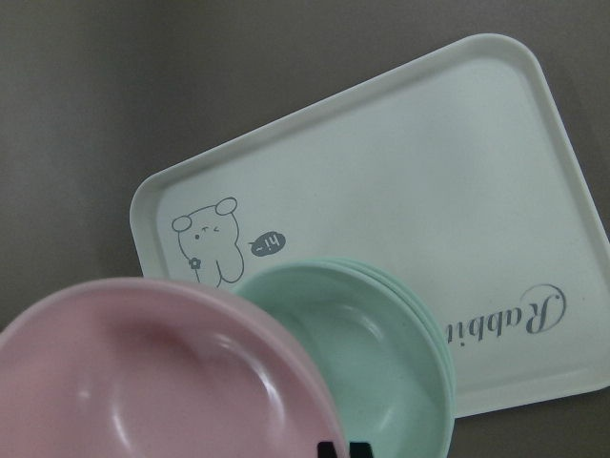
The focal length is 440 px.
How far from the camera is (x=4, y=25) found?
1.351 ft

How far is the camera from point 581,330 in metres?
0.259

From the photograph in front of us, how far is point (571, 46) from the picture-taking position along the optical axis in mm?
263

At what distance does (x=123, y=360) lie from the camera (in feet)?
0.679

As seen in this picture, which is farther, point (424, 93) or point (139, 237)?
point (139, 237)

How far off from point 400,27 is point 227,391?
0.250m

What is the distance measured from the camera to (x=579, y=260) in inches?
10.22

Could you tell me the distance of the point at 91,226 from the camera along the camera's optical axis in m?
0.377

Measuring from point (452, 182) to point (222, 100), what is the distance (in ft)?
0.591

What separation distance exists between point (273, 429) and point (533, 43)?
0.266 m

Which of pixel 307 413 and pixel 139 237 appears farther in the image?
pixel 139 237

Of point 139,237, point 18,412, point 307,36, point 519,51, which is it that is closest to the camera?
point 18,412

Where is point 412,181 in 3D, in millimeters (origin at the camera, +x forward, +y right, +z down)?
(290, 70, -30)

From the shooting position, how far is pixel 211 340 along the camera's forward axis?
0.672 feet

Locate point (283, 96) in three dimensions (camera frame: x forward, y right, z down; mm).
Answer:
(321, -17, -95)

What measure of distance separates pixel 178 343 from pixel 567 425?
23.3 cm

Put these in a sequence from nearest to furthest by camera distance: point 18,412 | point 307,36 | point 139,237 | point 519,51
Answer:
point 18,412 → point 519,51 → point 307,36 → point 139,237

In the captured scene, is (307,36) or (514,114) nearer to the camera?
(514,114)

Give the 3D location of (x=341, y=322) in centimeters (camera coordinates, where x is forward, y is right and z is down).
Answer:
(28.6, 2.3, 6.2)

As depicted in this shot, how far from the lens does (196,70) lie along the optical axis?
344 millimetres

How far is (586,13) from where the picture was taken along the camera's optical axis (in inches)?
10.27

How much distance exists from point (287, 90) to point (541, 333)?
233 mm

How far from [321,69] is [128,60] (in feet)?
0.555
